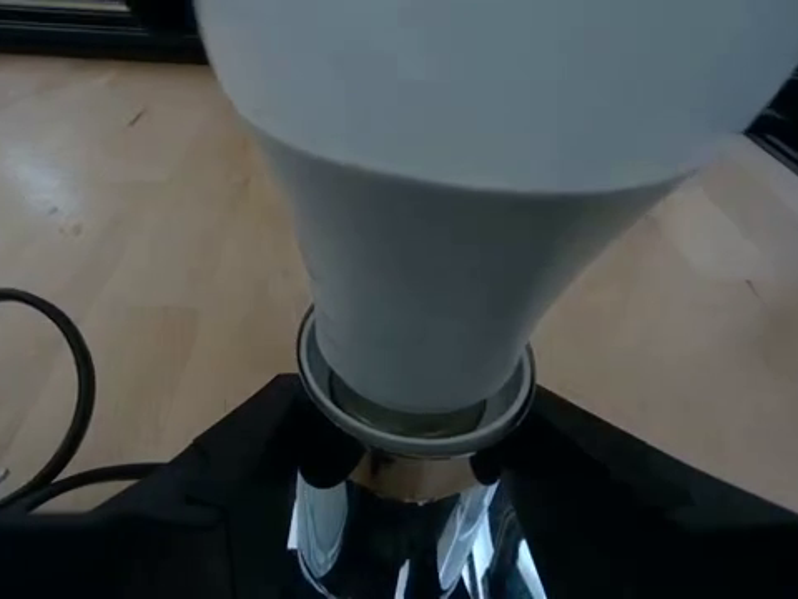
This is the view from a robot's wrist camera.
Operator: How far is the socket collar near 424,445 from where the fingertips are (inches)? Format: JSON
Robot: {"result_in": 1.3}
